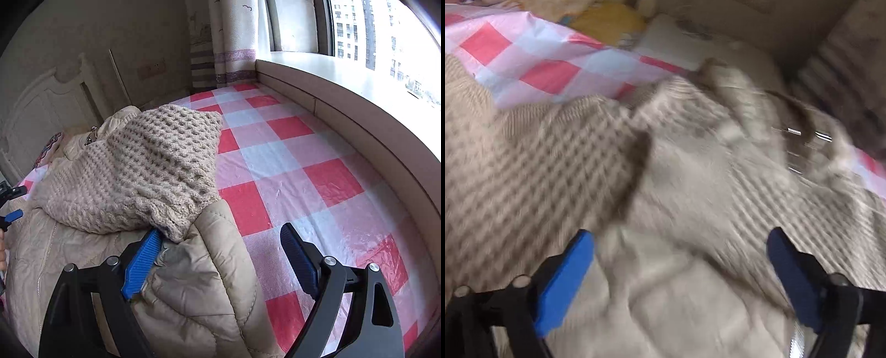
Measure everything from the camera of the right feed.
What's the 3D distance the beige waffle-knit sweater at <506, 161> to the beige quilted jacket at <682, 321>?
6.3 inches.
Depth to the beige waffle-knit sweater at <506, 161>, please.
5.9 inches.
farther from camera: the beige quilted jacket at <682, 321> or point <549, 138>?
Point <549, 138>.
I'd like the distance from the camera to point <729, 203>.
7.4 inches.
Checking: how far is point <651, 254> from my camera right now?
5.9 inches.
